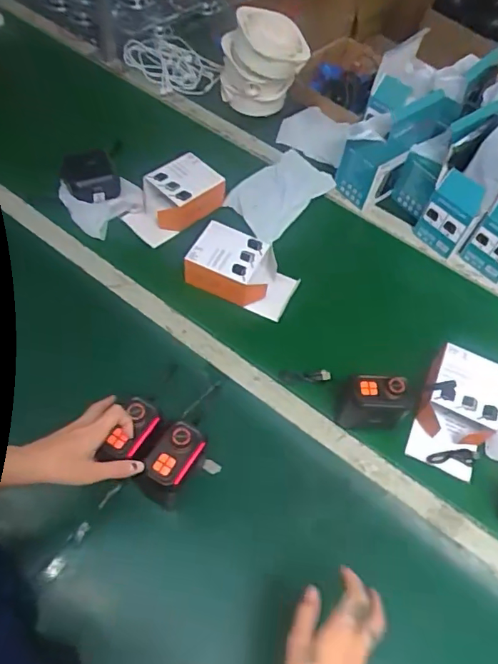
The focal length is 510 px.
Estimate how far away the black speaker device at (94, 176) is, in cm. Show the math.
Edges: (60, 177), (119, 177)
Actual span ≈ 11.1 cm
Apparent span = 119 − 60 = 59 px
Depth = focal length × actual span / apparent span = 510 × 11.1 / 59 = 95.9 cm
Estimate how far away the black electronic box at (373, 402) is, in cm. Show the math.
Edges: (336, 403), (411, 403)
Actual span ≈ 10.5 cm
Apparent span = 411 − 336 = 75 px
Depth = focal length × actual span / apparent span = 510 × 10.5 / 75 = 71.4 cm
